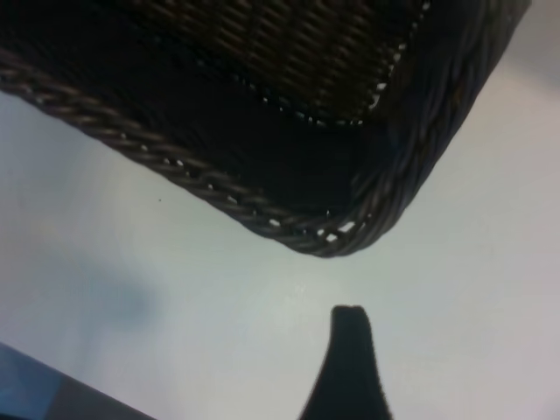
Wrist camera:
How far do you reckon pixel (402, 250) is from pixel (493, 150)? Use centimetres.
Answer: Around 7.9 centimetres, point to point.
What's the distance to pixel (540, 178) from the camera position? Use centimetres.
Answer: Around 26.0 centimetres.
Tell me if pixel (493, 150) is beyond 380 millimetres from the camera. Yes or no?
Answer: No.
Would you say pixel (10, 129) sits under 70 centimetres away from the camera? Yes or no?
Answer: Yes.
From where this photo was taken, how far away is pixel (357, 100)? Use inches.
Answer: The camera is 9.8 inches from pixel (357, 100).
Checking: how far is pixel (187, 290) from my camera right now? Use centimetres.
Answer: It's about 30.9 centimetres away.
